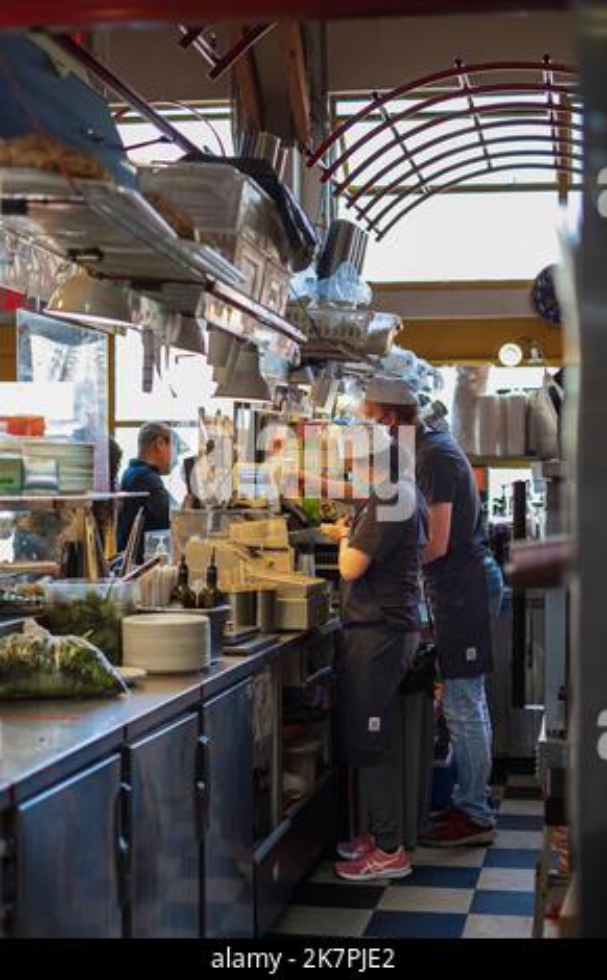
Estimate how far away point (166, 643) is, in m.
4.273
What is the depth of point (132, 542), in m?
5.426
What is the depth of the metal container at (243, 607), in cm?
540.2
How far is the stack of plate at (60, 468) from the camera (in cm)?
544.1
